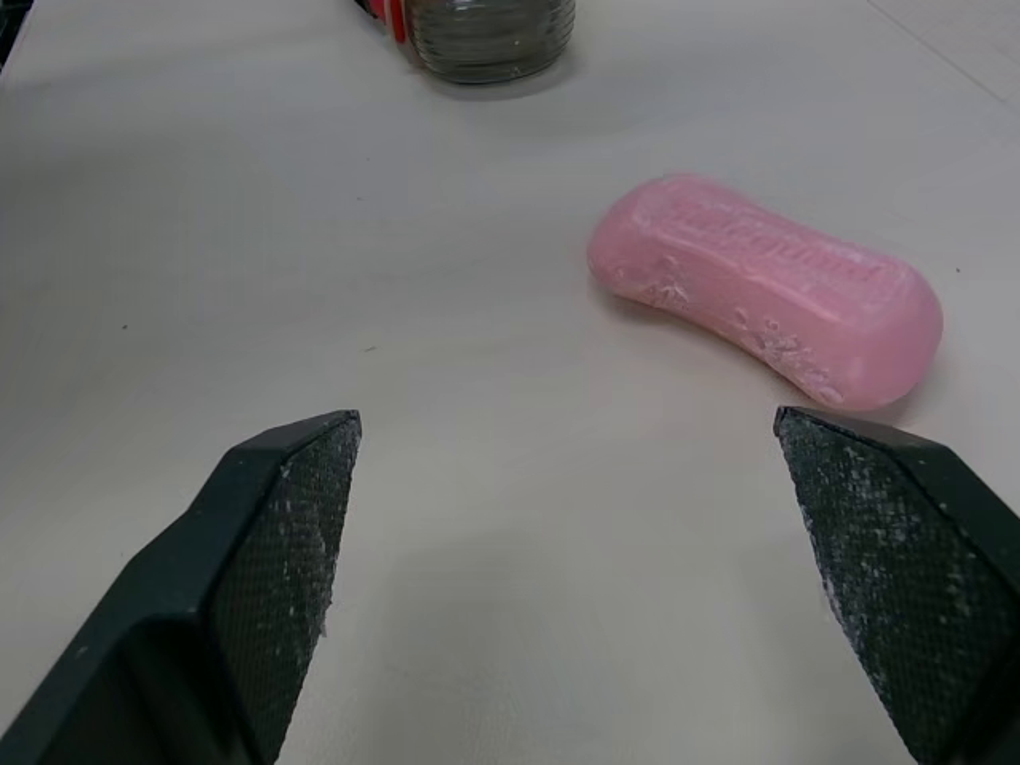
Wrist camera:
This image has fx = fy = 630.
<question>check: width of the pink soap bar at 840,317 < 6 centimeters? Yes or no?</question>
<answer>yes</answer>
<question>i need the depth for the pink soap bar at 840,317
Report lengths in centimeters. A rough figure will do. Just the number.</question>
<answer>14</answer>
